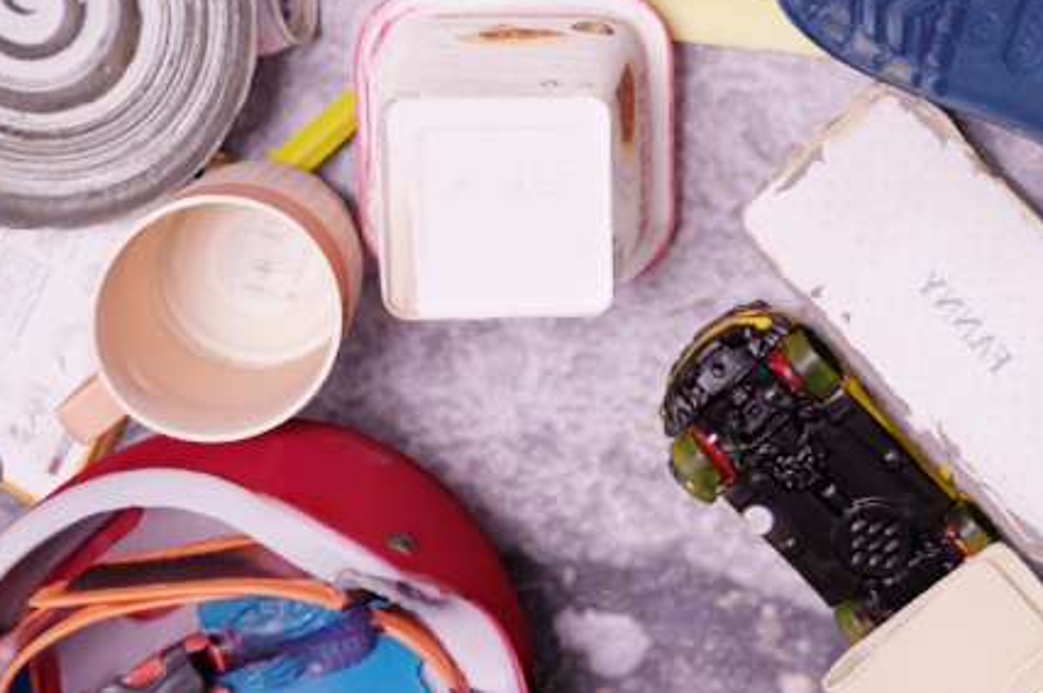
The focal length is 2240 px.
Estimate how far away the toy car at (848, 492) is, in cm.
81.7
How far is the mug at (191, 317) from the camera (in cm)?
78.9
